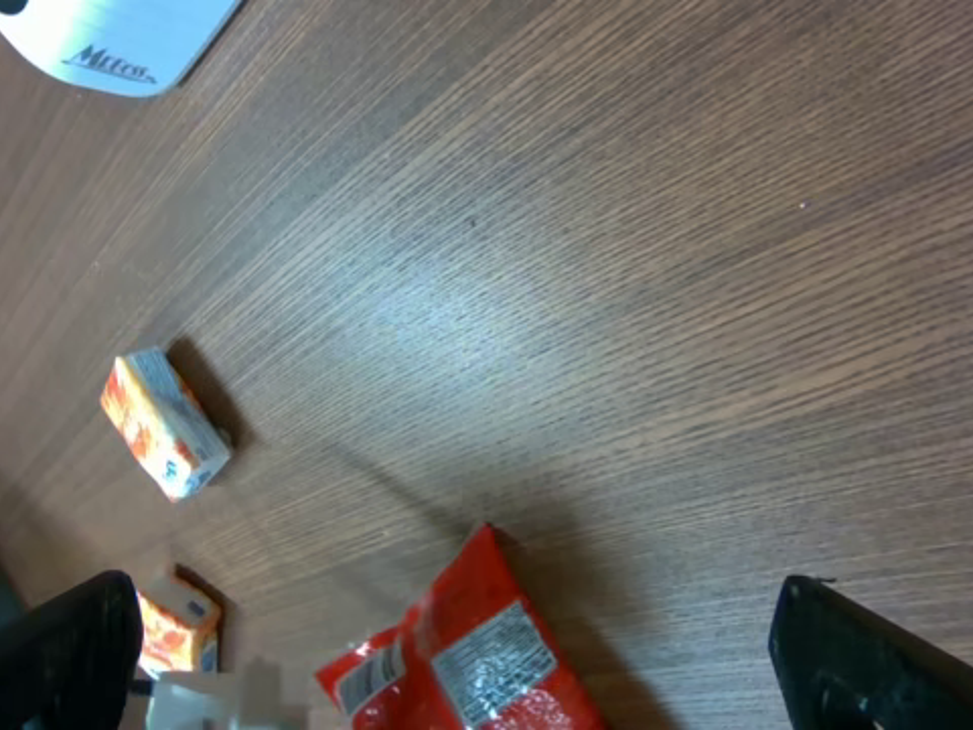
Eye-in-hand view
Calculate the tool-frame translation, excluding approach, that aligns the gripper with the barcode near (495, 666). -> right by 2 cm; down by 15 cm
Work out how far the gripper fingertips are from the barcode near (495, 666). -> ~19 cm
